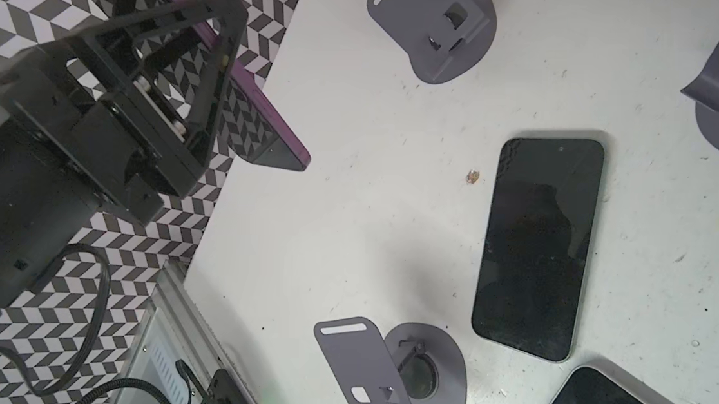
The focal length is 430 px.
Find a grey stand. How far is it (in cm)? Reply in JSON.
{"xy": [419, 379], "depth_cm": 35.8}
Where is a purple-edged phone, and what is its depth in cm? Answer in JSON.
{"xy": [255, 133], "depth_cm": 24.1}
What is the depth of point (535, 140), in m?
0.327
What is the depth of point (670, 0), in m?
0.286
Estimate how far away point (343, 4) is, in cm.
49.6
